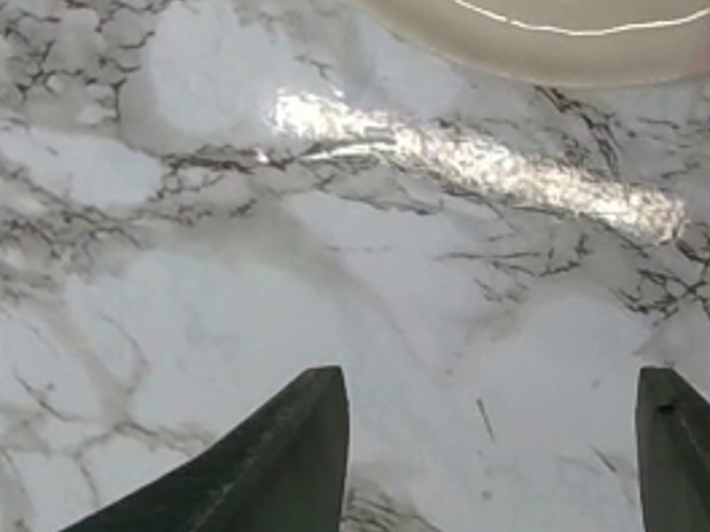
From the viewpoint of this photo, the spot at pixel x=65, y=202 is 0.370 meters away.
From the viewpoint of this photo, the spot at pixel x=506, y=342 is 0.289 meters away.
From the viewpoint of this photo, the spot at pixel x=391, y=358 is 0.314 meters away.
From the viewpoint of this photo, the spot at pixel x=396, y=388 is 0.317 meters away.
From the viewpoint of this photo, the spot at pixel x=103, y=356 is 0.387 meters away.
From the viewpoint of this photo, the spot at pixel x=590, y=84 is 0.236 meters away.
